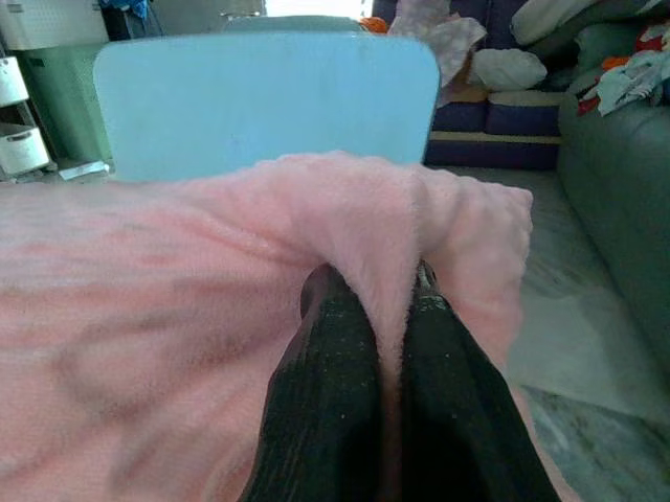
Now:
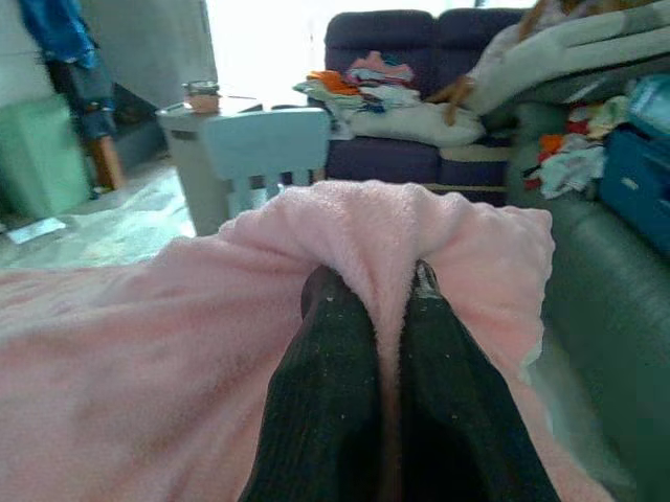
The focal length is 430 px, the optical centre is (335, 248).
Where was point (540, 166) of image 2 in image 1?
[599, 81]
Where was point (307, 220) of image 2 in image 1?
moved
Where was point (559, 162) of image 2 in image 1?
[622, 73]
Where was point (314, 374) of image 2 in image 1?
on the gripper
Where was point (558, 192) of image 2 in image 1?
[618, 105]
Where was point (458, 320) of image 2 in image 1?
on the gripper
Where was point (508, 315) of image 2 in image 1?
moved
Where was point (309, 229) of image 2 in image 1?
moved
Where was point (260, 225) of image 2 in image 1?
moved
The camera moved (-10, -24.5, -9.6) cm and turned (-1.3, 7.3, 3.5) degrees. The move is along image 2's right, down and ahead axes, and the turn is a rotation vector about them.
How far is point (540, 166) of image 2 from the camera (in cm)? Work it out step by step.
Match in image 1: (599, 81)
Lens distortion: small
Corrected for the turn = (599, 81) rotated by (1.3, -7.3, -3.5) degrees = (521, 67)
Parallax in y = 67 - 166 = -99 px
Pixels from centre = 67 - 248 = -181 px
Depth = (focal length * move down - pixels from centre * move ahead) / parallax = (430 * (-24.5) - (-181) * (-9.6)) / (-99) = (-10535 - 1737.6) / (-99) = -12272.6 / (-99) = 124.0 cm
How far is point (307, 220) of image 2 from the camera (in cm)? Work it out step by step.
Match in image 1: it moved, so can't triangulate
Depth ~ 9.9 cm
